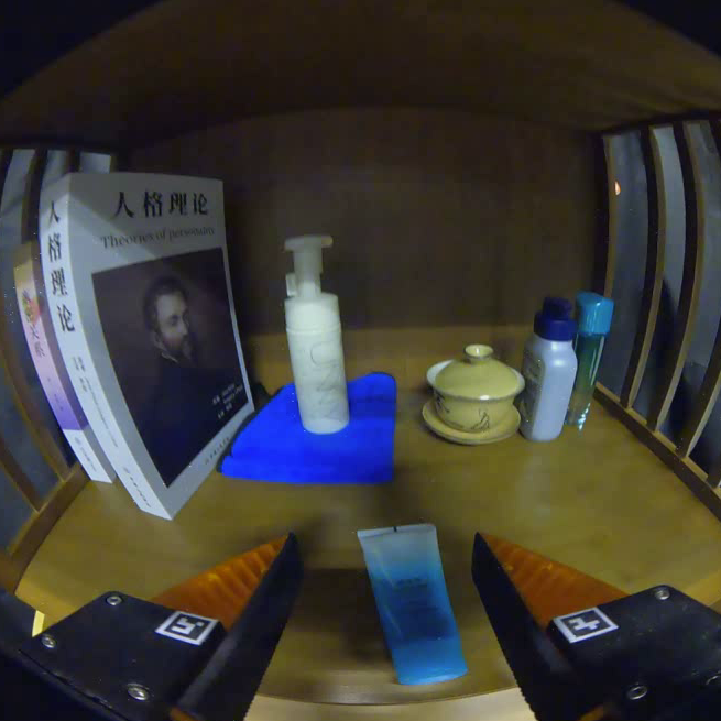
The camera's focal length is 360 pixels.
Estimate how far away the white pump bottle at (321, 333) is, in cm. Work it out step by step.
True span ≈ 4.2 cm
Edge pixels: (287, 337), (342, 332)
Span in pixels = √((342 − 287)² + (337 − 332)²) = 55 px
Depth = focal length × true span ÷ span in pixels = 360 × 4.2 ÷ 55 = 27.5 cm
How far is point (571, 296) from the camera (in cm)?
36.0
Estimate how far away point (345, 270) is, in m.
0.337
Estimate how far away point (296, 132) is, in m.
0.253
